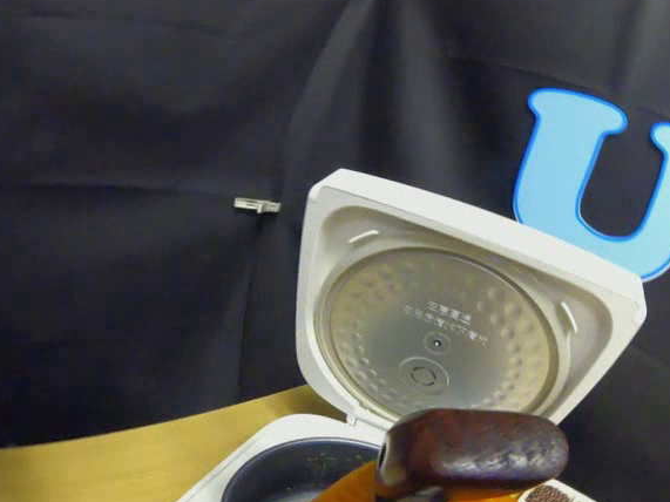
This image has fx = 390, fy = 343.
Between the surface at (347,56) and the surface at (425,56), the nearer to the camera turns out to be the surface at (425,56).
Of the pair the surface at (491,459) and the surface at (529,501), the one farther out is the surface at (529,501).
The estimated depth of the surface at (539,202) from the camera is 0.562 metres.
